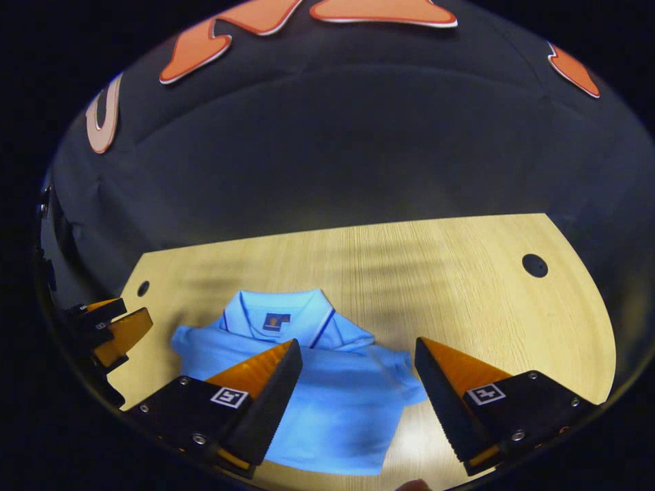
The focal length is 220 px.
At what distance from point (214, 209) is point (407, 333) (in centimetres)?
38.6

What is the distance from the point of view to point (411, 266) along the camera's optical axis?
313 mm

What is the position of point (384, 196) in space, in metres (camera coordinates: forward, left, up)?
(0.328, -0.088, 0.089)

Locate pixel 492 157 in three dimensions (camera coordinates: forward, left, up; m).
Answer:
(0.226, -0.232, 0.148)

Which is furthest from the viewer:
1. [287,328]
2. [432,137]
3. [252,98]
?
[287,328]

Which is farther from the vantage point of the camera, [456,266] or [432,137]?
[456,266]

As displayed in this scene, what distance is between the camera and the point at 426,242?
1.123ft

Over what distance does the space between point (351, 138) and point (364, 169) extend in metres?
0.06

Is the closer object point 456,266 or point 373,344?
point 373,344

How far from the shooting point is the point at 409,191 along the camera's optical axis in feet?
1.04

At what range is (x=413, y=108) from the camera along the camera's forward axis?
19.1cm

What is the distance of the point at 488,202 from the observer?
0.31m

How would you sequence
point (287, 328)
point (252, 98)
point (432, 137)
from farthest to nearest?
point (287, 328) → point (432, 137) → point (252, 98)

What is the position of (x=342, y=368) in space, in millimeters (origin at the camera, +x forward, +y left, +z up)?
(209, -13, -155)

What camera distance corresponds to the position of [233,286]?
1.166ft

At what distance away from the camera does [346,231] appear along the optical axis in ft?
1.31

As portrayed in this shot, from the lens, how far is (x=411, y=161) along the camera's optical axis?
26.2cm

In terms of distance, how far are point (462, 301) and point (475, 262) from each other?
0.08 metres

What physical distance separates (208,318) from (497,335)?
431 millimetres

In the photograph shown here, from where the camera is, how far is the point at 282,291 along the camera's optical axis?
0.33 metres

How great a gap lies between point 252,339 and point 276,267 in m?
0.15

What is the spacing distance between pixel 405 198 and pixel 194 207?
1.245ft
